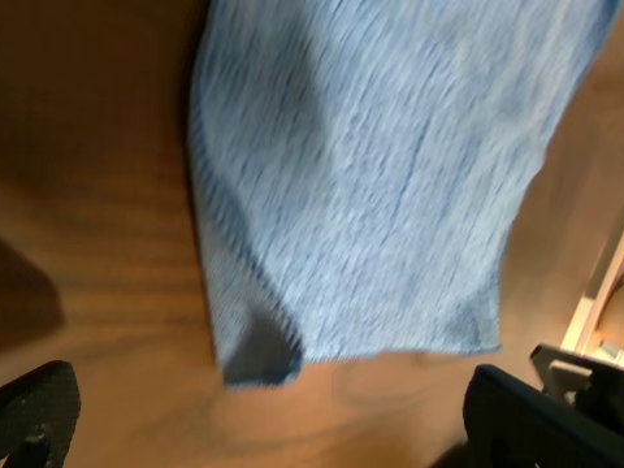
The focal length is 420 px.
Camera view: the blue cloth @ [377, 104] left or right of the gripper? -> Confirmed: right.
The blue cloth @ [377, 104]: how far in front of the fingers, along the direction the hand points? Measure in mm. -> 103 mm or so.
